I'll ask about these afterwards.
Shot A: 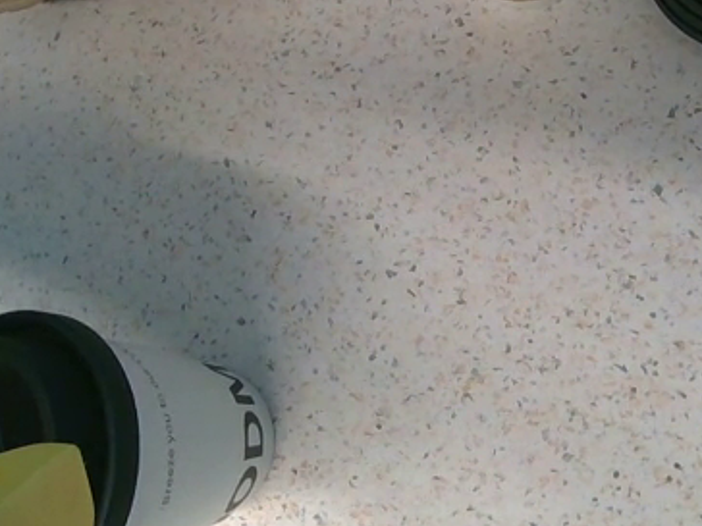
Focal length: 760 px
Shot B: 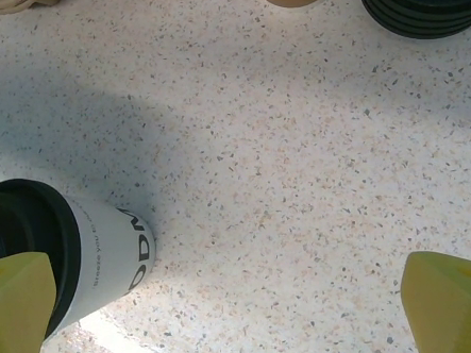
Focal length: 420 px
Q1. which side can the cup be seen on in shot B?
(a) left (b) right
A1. a

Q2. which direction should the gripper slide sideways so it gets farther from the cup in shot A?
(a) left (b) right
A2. b

